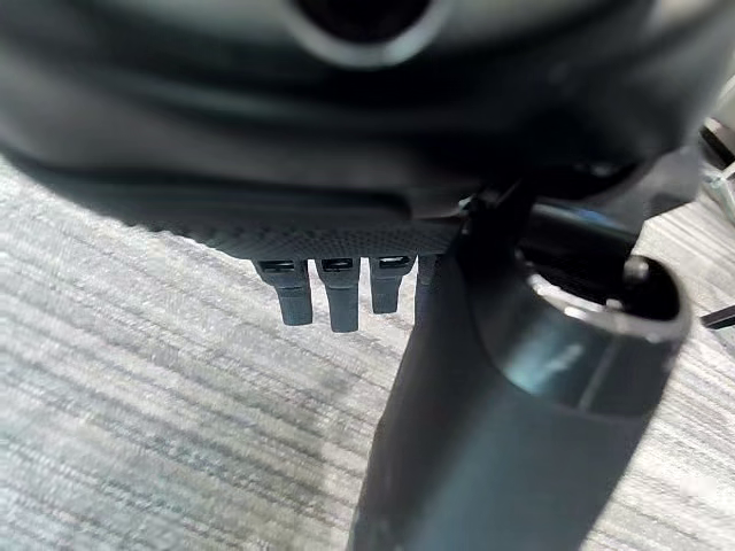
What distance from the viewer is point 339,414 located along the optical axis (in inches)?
7.93

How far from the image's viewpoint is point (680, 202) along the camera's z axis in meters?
0.068

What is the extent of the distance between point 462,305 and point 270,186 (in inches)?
1.58

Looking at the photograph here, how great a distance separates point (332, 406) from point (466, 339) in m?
0.158

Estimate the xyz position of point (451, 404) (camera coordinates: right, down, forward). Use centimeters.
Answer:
(1.3, 2.1, 6.5)

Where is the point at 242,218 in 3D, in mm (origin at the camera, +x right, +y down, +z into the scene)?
(-27, -14, 67)

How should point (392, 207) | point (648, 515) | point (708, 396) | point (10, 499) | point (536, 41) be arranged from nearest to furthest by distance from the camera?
point (536, 41) → point (392, 207) → point (10, 499) → point (648, 515) → point (708, 396)

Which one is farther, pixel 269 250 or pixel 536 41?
pixel 269 250

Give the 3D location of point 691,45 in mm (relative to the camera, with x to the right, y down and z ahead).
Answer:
(40, -32, 45)

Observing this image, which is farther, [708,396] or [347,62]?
[708,396]

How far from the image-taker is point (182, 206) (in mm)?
62

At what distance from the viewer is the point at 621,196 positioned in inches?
2.39

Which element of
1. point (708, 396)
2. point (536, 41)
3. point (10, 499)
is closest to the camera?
point (536, 41)

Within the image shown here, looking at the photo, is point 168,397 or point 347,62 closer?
point 347,62

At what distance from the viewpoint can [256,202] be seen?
6.3 cm

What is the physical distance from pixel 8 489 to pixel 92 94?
185mm

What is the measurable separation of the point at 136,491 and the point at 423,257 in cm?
16.5

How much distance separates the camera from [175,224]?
0.067 meters

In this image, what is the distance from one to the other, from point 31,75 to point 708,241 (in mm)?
658

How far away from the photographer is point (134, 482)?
15.7 cm

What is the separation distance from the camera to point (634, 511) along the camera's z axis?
0.247 m

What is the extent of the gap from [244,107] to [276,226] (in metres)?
0.028

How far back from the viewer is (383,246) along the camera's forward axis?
8.7 centimetres
